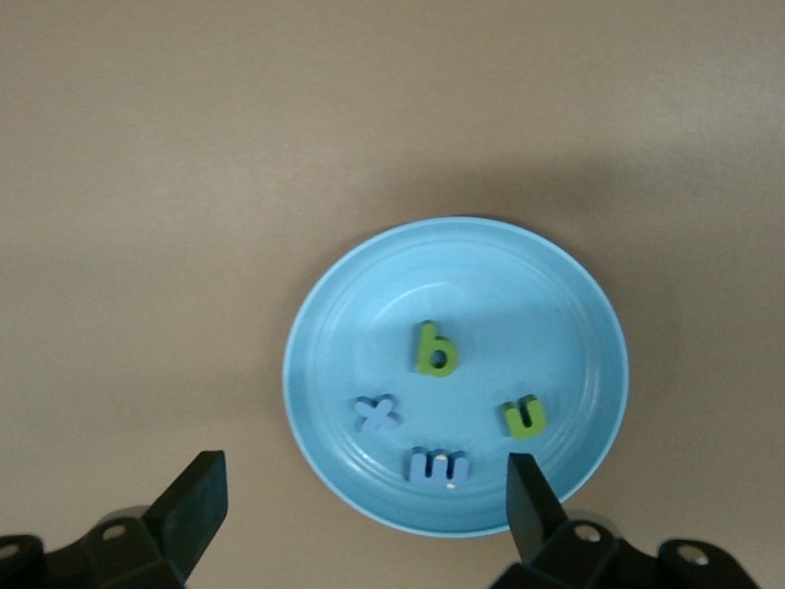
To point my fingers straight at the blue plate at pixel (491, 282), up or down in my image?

up

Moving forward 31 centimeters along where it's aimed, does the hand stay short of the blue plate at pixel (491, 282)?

no

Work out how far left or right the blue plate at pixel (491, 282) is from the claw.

right 7 centimeters

